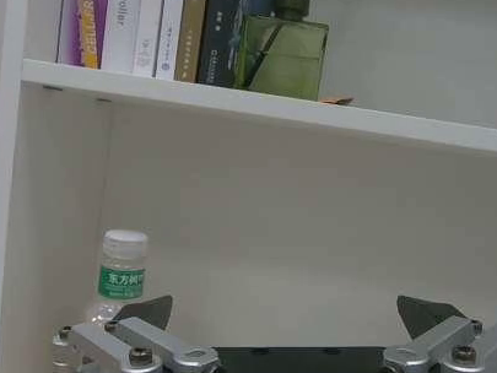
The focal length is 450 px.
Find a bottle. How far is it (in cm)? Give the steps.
Location: (120, 276)
Edge pixels: (98, 273), (144, 283)
Size in pixels = sqrt((144 - 98)**2 + (283 - 273)**2) = 47 px
Actual size ~ 4.0 cm
Distance from the camera = focal length * actual size / size in pixels = 450 * 4.0 / 47 = 38.3 cm
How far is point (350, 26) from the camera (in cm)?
54.3
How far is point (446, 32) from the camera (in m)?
0.540
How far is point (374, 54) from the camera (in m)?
0.545
